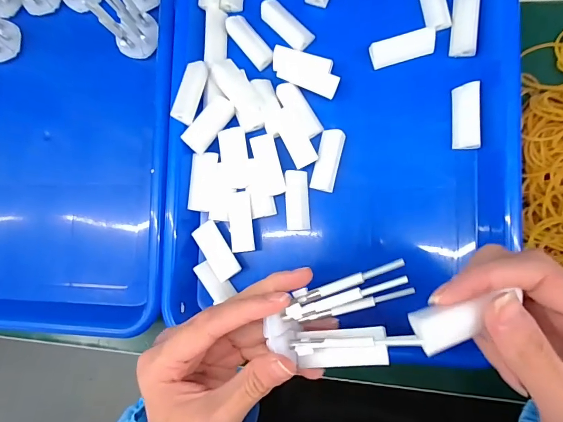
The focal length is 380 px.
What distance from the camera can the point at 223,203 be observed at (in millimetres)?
292

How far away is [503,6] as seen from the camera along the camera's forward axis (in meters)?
0.268

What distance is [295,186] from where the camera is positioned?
284 millimetres

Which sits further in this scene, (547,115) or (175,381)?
(547,115)

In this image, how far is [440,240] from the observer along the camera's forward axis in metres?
0.278

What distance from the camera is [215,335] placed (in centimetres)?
18.9

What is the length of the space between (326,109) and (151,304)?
0.203 metres

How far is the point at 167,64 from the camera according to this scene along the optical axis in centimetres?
29.7

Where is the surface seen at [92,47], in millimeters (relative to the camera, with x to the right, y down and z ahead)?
(-174, -151, 344)

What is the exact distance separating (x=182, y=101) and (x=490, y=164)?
22.7 centimetres

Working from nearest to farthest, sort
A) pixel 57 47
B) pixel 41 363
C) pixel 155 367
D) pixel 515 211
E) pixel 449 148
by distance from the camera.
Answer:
1. pixel 155 367
2. pixel 515 211
3. pixel 449 148
4. pixel 57 47
5. pixel 41 363

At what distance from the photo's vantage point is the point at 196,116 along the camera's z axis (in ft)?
0.943

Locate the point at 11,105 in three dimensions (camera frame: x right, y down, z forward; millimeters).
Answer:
(-253, -99, 347)

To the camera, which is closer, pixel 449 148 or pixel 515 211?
pixel 515 211

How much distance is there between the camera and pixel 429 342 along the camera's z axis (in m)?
0.168

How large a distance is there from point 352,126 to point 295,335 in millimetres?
172

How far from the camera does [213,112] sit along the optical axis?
0.291 meters

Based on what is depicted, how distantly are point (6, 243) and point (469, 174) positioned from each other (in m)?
0.398

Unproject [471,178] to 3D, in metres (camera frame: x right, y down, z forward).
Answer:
(0.139, -0.024, 0.280)

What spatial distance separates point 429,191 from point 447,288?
136 mm

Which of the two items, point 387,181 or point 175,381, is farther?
point 387,181

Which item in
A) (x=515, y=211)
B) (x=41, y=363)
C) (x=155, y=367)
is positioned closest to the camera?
(x=155, y=367)

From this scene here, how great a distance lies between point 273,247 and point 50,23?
11.51 inches
